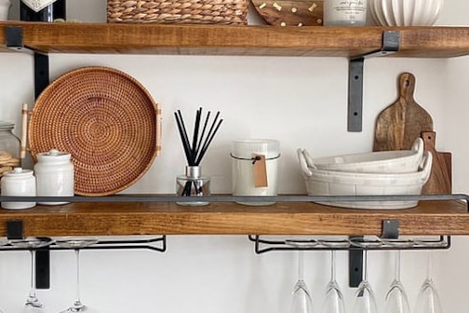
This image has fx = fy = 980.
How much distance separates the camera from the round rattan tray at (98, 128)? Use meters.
~2.0 m
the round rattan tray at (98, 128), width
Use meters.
~0.3 m
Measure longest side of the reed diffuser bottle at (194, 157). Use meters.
~0.2 m
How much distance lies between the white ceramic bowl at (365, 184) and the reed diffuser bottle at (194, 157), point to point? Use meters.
~0.3 m
